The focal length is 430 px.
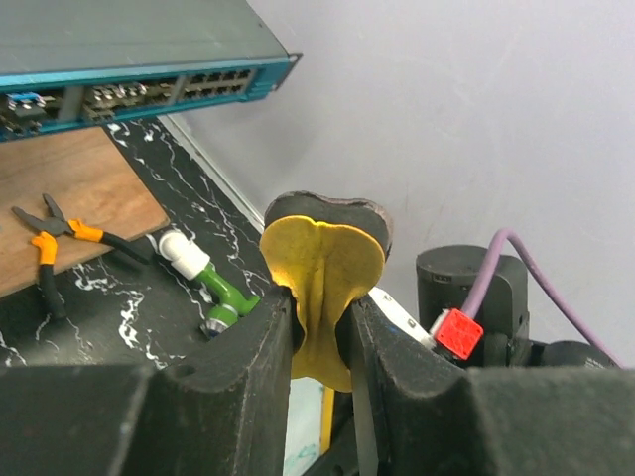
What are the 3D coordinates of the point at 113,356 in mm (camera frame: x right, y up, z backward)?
(-212, -123, -447)

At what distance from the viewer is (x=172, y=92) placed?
0.272 metres

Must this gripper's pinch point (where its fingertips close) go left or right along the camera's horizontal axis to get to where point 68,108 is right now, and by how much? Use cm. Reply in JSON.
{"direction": "left", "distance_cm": 13.0}

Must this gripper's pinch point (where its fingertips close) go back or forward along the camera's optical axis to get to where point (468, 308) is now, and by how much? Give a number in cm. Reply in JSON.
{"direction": "forward", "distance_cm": 6.4}

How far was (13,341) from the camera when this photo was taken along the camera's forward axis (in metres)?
0.403

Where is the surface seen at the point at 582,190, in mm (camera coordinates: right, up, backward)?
(279, 50, -442)

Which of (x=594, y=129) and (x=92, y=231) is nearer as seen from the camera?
(x=594, y=129)

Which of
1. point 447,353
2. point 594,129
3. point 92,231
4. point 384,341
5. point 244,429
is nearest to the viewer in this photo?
point 244,429

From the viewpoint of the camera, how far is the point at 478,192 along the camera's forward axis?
19.81 inches

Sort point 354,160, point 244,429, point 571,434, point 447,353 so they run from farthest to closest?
point 354,160 > point 447,353 > point 244,429 > point 571,434

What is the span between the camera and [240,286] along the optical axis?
581mm

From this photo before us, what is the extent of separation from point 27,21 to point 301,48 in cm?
37.8

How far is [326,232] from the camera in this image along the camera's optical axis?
11.4cm

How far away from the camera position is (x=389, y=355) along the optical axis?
85 mm

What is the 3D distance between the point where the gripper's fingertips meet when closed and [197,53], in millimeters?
194

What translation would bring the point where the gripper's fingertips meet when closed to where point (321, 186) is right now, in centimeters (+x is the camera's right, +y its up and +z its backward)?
(0.6, 9.3, -47.6)

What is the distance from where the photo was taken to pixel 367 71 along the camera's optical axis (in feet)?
1.659

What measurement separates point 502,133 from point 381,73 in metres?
0.153

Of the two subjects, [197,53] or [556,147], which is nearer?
[197,53]

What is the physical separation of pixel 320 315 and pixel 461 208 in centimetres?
44.0

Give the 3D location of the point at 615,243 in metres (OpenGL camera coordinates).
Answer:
(0.320, -0.006, -0.450)

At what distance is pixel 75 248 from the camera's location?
0.468m

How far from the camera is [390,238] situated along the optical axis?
0.402ft

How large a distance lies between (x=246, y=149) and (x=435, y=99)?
0.308 m

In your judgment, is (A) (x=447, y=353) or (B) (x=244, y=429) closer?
(B) (x=244, y=429)

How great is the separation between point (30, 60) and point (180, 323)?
36.1 cm

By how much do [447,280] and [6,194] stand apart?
456 mm
